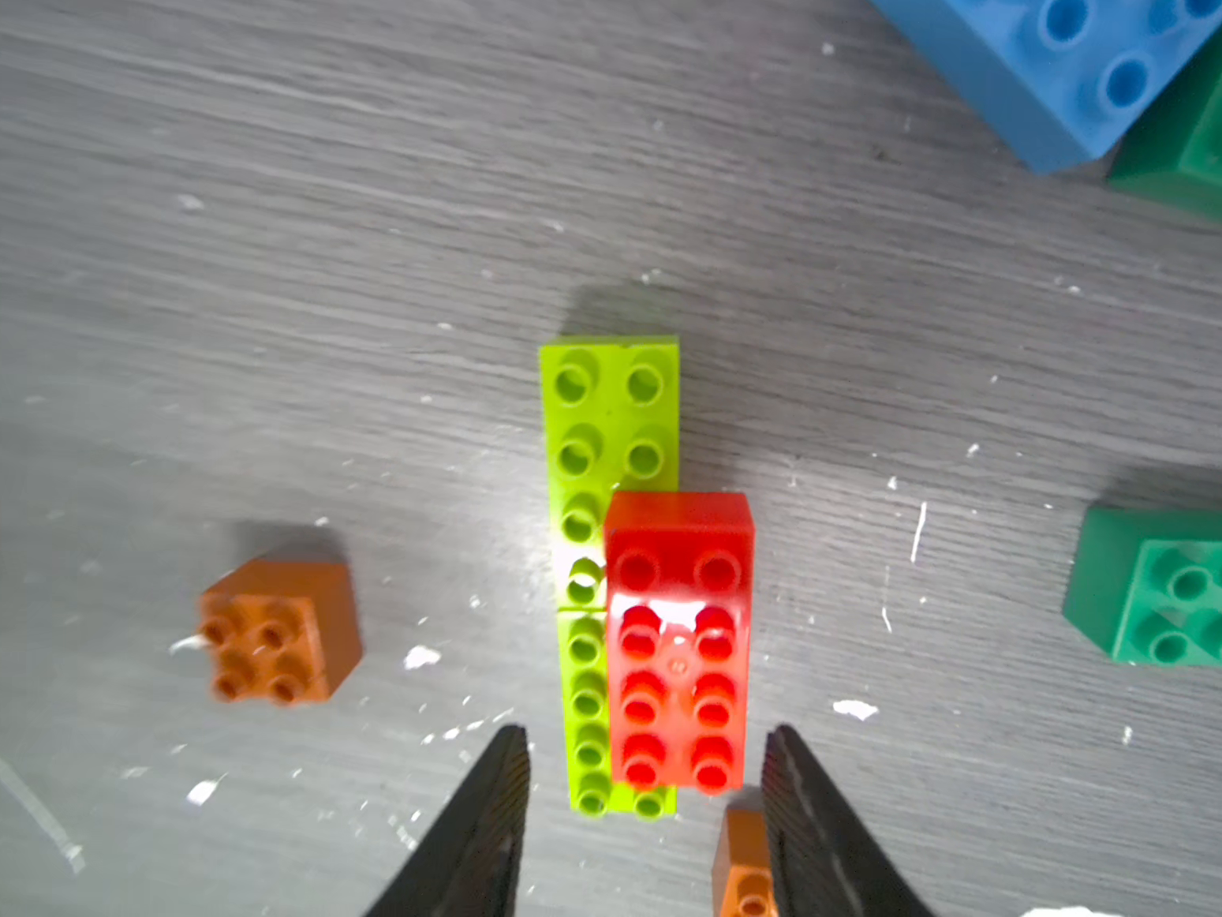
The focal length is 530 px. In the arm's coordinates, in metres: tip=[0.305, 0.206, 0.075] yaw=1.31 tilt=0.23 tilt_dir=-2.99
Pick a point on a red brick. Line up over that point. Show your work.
Red brick: at (677, 668)
Going straight down, the gripper lands at: (669, 663)
Error right in the picture: about 0.001 m
Error up in the picture: about -0.002 m
Picture right, in the arm's axes = (cos(yaw), sin(yaw)) = (cos(1.31), sin(1.31)) = (0.258, 0.966)
Picture up, in the arm's axes = (-sin(yaw), cos(yaw)) = (-0.966, 0.258)
Move = error right * picture right + error up * picture up = 0.001 * (0.258, 0.966) + (-0.002) * (-0.966, 0.258) = (0.002, 0.000) m
New position = tip + move = (0.305, 0.206) + (0.002, 0.000) = (0.307, 0.206) m
Length of the move = sqrt(0.002^2 + 0.000^2) = 0.002 m
Lined up before moving (within 0.02 m)? 0.002 < 0.02, so yes
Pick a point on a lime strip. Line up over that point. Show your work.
Lime strip: at (609, 428)
Going straight down, the gripper lands at: (669, 663)
Error right in the picture: about -0.015 m
Error up in the picture: about 0.046 m
Picture right, in the arm's axes = (cos(yaw), sin(yaw)) = (cos(1.31), sin(1.31)) = (0.258, 0.966)
Picture up, in the arm's axes = (-sin(yaw), cos(yaw)) = (-0.966, 0.258)
Move = error right * picture right + error up * picture up = -0.015 * (0.258, 0.966) + 0.046 * (-0.966, 0.258) = (-0.048, -0.003) m
New position = tip + move = (0.305, 0.206) + (-0.048, -0.003) = (0.257, 0.203) m
Length of the move = sqrt((-0.048)^2 + (-0.003)^2) = 0.048 m
Lined up before moving (within 0.02 m)? 0.048 >= 0.02, so no
